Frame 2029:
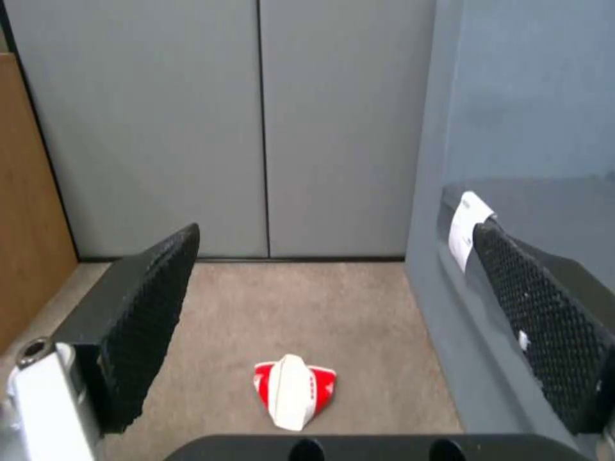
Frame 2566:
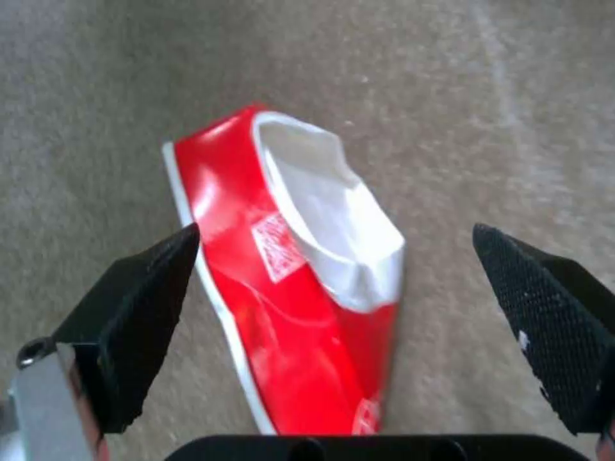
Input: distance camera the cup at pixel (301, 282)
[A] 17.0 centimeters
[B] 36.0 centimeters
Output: A
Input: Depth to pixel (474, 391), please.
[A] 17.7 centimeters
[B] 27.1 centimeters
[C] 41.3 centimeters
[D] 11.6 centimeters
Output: A
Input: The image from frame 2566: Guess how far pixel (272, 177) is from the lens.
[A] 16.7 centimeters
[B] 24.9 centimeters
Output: A
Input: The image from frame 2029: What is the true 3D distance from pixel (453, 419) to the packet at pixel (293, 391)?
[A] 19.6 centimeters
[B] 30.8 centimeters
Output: B
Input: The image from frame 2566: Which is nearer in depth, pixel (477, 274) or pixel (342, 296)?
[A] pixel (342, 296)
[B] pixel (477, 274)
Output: A
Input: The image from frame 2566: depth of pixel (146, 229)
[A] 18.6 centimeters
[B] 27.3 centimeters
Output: A
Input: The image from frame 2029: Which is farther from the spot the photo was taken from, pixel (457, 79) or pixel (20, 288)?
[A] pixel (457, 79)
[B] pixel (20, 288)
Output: B
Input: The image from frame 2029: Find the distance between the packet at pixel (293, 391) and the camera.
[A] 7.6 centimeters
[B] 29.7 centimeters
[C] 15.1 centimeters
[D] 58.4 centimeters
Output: D
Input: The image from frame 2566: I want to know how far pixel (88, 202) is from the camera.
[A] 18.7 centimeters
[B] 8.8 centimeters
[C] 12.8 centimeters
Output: A
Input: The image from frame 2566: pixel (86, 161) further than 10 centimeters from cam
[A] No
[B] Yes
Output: B
